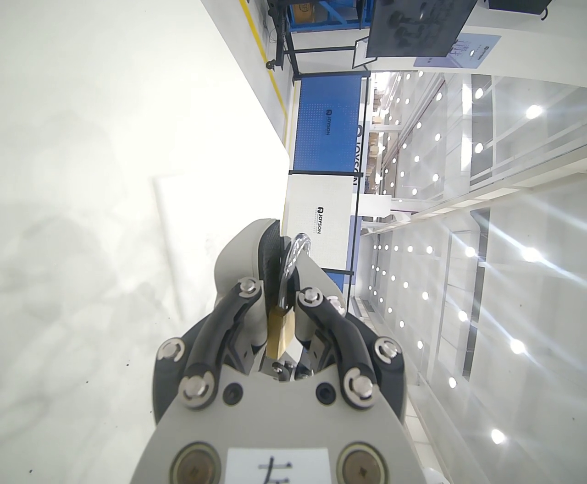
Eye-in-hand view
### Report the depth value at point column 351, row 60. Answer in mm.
2842 mm.

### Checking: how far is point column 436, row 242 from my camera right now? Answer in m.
4.846 m.

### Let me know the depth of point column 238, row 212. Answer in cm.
42.6 cm.

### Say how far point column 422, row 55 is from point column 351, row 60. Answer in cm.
111.1 cm.

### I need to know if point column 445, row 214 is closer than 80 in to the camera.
No.

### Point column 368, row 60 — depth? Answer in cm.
248.1 cm.

